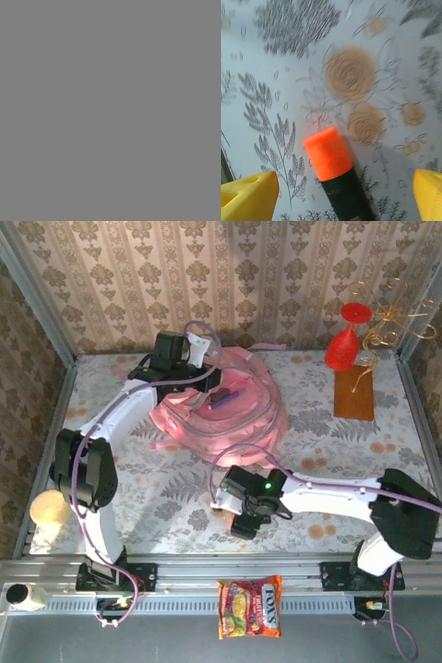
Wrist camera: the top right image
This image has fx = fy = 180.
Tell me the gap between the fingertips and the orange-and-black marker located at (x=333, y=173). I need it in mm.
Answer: 35 mm
